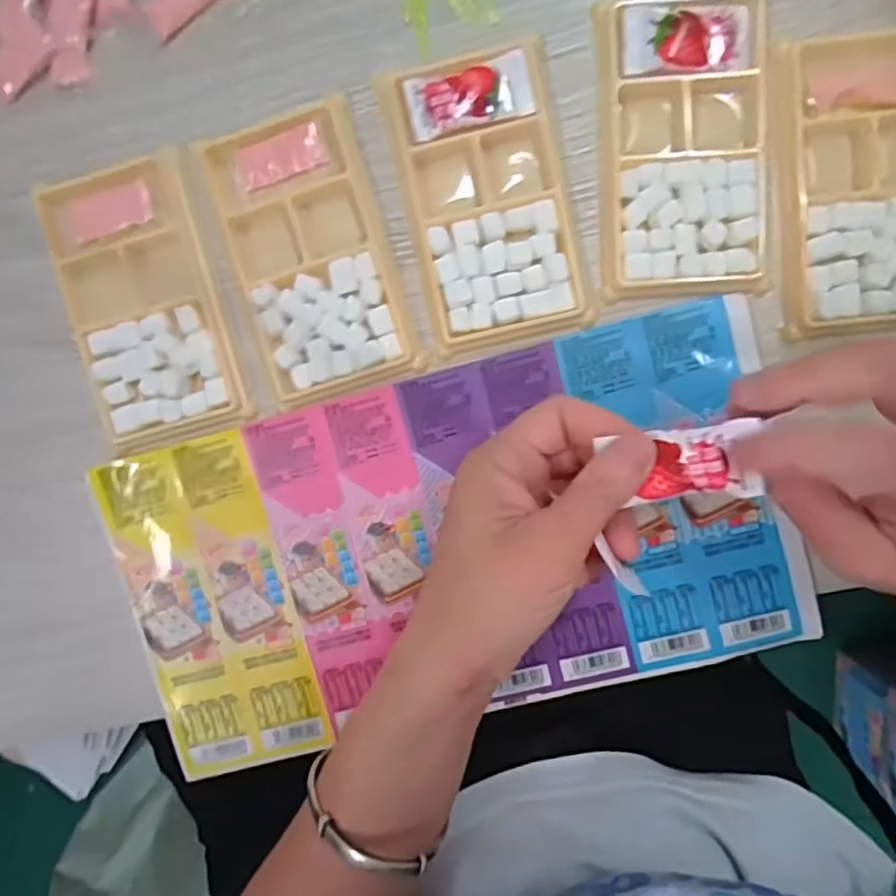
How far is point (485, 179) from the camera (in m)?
0.312
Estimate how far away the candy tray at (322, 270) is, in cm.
32.1
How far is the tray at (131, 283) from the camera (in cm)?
32.8
